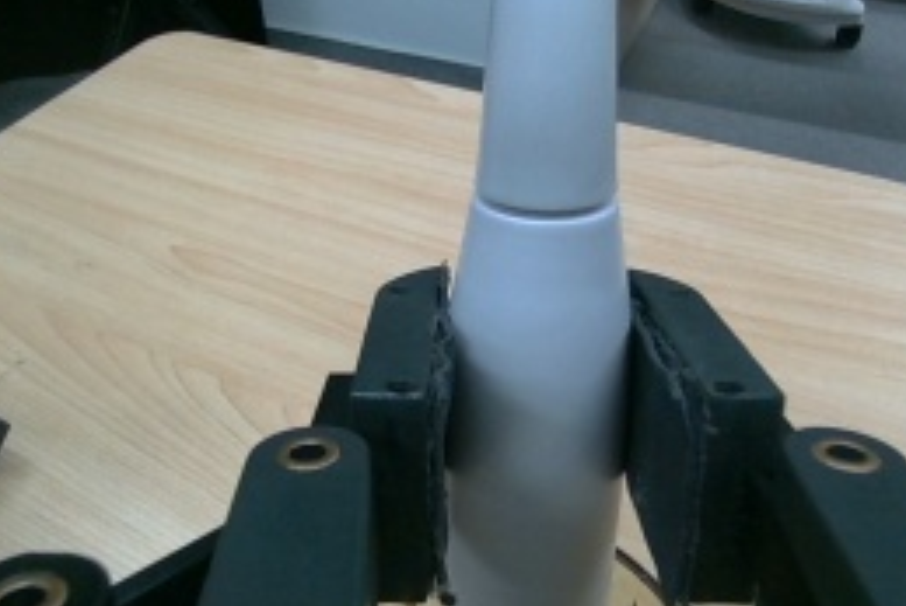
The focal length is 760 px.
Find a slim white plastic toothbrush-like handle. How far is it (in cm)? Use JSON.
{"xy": [536, 310], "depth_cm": 8.7}
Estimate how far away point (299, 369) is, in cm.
29.6
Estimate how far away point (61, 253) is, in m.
0.350
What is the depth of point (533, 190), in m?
0.084
